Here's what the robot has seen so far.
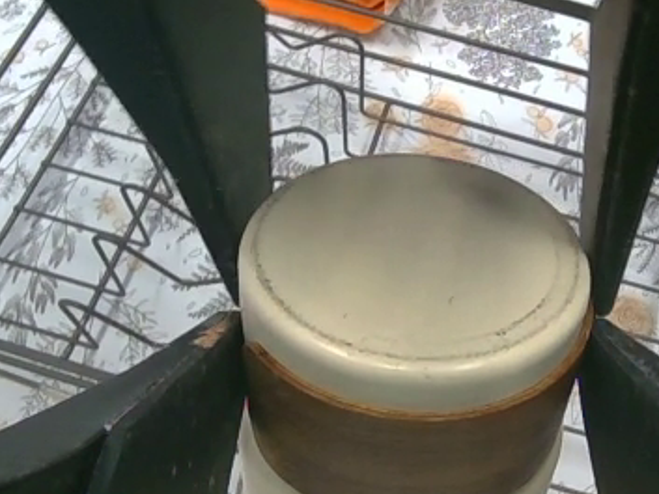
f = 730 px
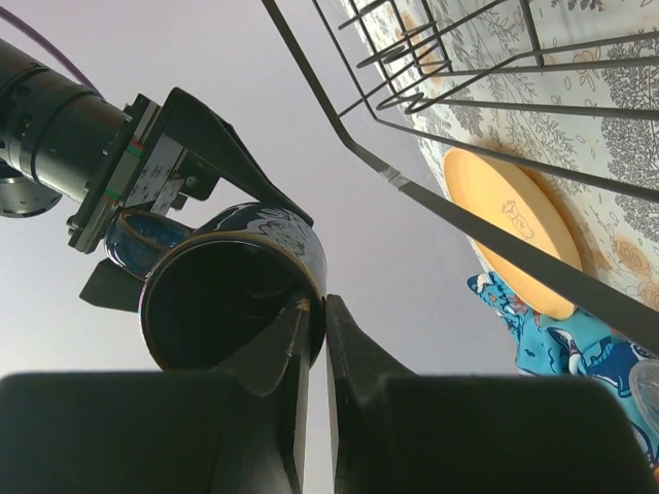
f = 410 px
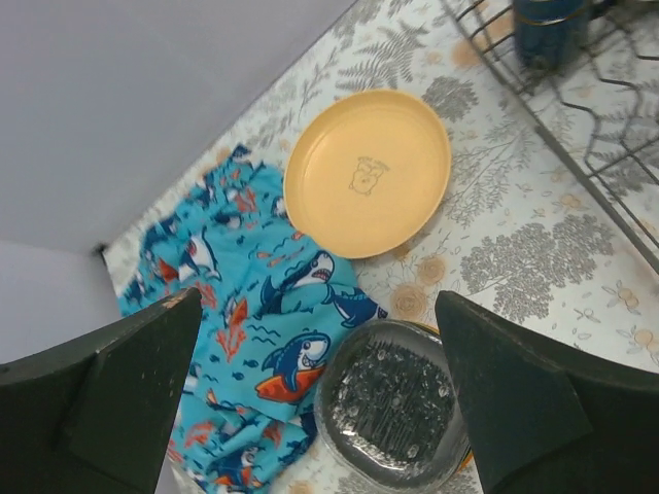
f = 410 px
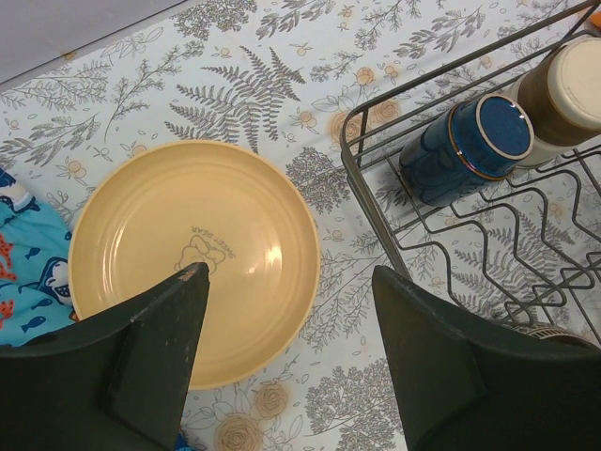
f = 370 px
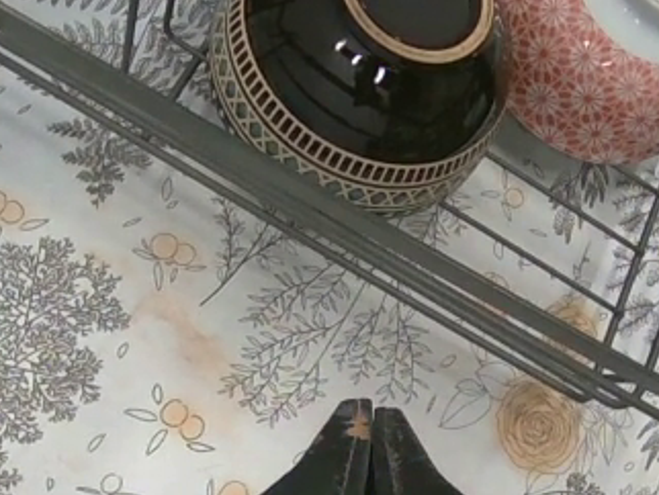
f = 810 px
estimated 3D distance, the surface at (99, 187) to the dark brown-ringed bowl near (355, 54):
110mm
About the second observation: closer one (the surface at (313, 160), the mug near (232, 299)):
the mug near (232, 299)
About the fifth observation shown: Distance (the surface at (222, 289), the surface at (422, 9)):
121mm
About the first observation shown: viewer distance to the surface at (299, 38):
494mm
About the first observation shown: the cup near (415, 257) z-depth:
128mm
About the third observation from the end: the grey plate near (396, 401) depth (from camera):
381mm
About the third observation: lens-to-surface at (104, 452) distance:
85mm
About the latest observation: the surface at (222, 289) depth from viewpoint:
300mm
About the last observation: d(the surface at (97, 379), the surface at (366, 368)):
99mm
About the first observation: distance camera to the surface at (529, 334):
114mm
